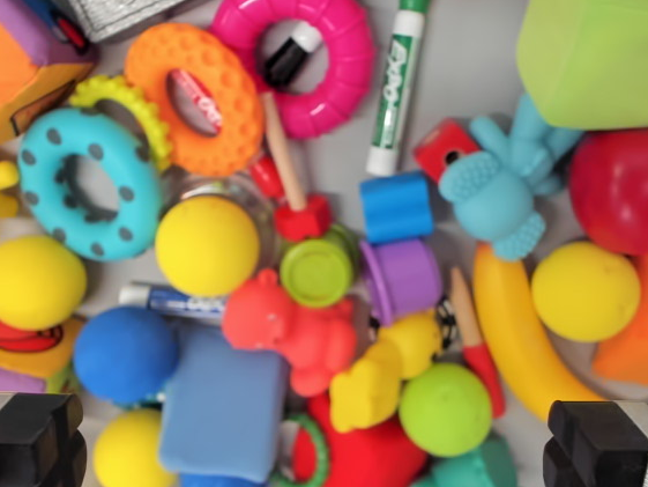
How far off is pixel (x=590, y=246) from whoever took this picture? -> 358 millimetres, roughly.
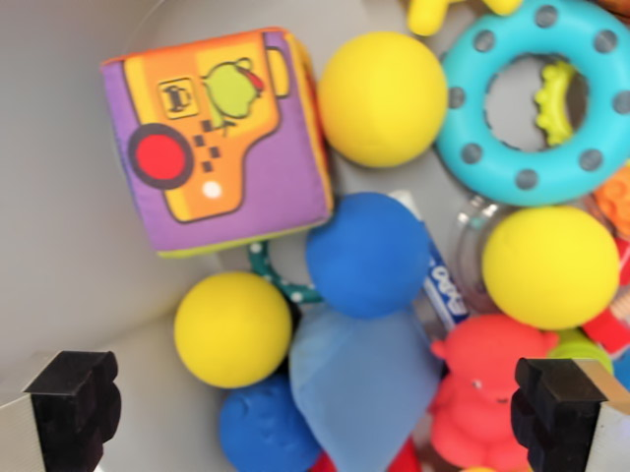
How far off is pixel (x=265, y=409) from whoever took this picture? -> 260 millimetres, roughly.
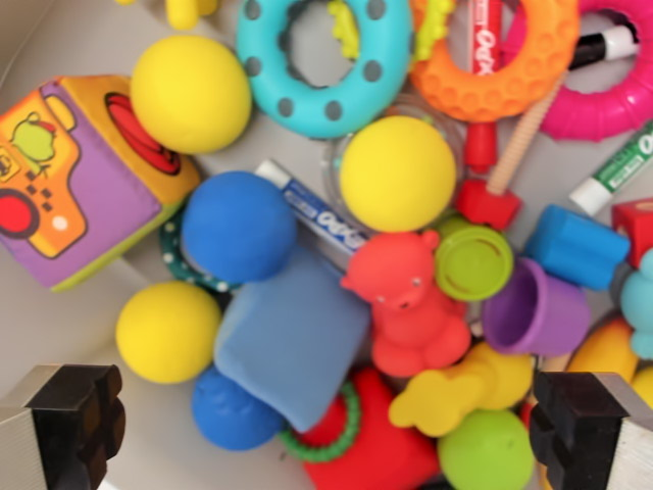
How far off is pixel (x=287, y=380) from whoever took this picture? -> 284 millimetres, roughly.
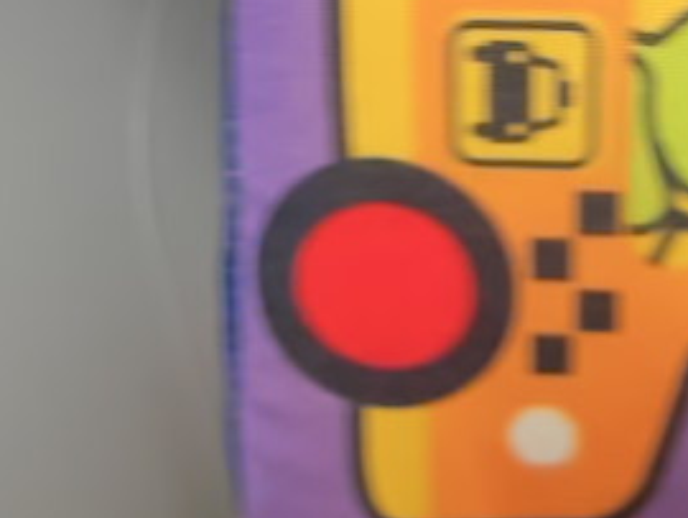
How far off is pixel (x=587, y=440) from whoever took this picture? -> 129 millimetres, roughly.
